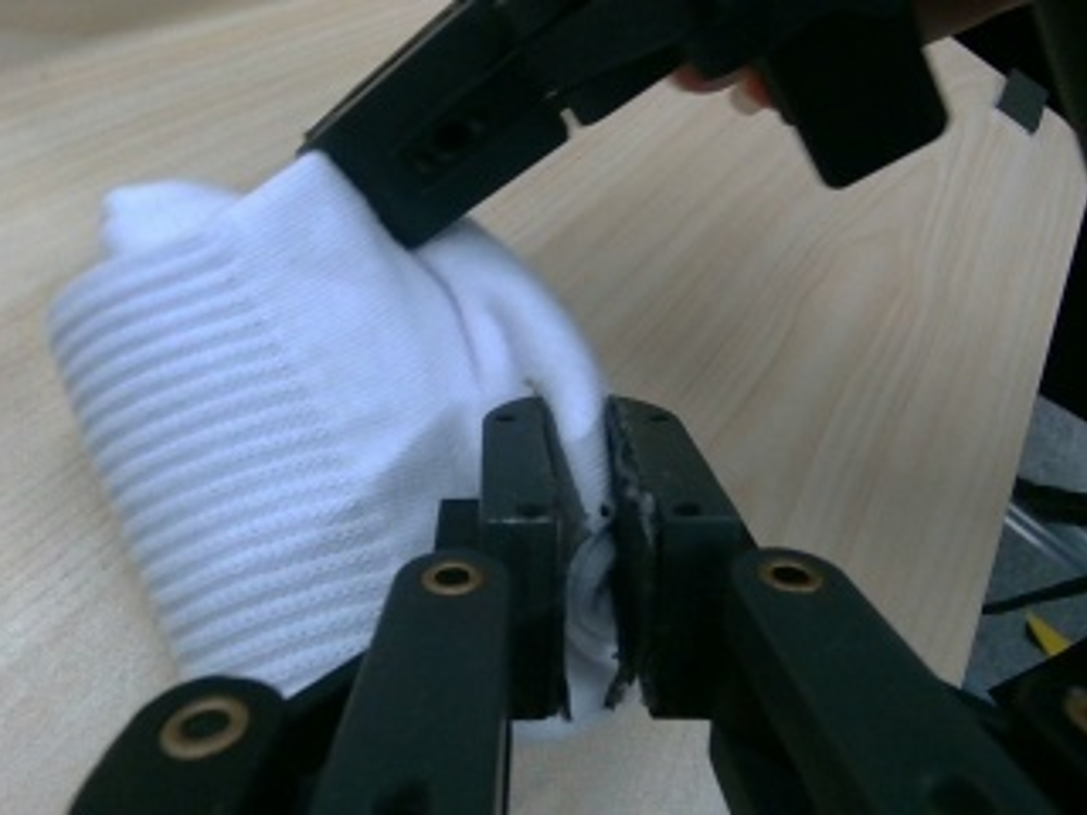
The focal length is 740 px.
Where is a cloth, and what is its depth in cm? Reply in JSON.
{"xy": [256, 422], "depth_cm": 8.3}
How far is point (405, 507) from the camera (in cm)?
8.6
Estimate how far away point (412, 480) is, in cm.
8.8
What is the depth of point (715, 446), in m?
0.174
